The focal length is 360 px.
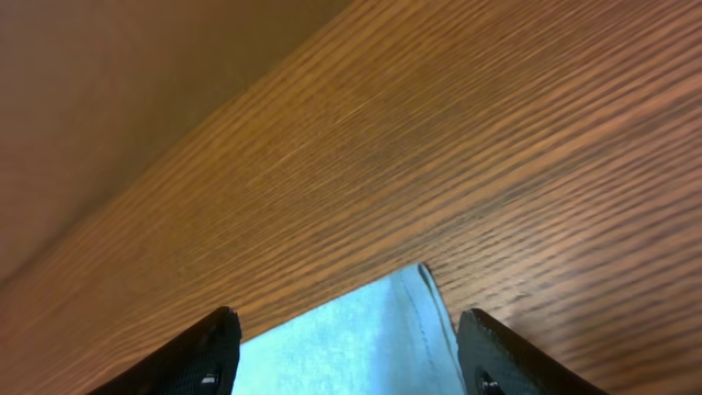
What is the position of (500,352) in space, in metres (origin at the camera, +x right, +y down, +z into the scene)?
(0.030, 0.031, 0.070)

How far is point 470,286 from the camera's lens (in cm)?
14.9

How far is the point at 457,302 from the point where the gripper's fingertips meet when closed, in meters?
0.073

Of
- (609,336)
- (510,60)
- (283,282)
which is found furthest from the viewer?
(283,282)

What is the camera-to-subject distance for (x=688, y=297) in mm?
116

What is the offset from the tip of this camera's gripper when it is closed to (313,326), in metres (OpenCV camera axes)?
(-0.017, 0.031, 0.085)

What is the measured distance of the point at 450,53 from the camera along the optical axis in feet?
0.629

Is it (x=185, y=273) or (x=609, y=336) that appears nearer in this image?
(x=609, y=336)

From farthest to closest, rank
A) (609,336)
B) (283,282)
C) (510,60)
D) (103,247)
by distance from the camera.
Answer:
(103,247) → (283,282) → (510,60) → (609,336)

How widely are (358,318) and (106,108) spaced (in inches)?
9.38

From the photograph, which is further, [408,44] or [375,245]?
[408,44]

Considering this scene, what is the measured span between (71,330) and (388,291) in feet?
0.911

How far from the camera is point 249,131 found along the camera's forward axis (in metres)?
0.254

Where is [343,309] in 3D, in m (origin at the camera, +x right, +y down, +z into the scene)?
(-0.002, 0.056, 0.174)

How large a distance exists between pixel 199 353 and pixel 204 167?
8.55 inches

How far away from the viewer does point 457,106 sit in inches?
7.06

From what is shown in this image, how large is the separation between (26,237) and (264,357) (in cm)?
30.4

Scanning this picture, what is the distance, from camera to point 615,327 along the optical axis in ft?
0.400

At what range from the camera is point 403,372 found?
151 millimetres

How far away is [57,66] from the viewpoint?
0.221 metres

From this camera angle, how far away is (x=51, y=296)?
318mm

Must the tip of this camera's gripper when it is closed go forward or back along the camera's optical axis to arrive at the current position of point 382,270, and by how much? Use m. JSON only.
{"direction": "forward", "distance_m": 0.076}

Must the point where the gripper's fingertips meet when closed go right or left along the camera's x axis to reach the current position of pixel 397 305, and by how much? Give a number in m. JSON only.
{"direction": "right", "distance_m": 0.023}

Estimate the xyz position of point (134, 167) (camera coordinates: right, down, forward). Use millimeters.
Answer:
(-186, -25, 309)

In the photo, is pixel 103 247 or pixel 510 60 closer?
pixel 510 60

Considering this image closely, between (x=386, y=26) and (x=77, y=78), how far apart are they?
0.205 metres
